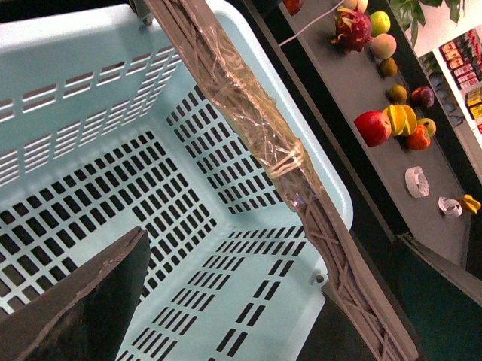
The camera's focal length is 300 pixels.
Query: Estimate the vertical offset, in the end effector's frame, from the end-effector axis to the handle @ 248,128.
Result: Up: 3.1 centimeters
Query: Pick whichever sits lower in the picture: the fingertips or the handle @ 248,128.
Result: The fingertips
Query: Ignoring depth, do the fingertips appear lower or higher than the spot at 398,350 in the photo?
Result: Higher
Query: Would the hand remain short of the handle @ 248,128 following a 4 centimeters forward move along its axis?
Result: No
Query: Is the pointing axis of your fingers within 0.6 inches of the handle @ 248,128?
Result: No
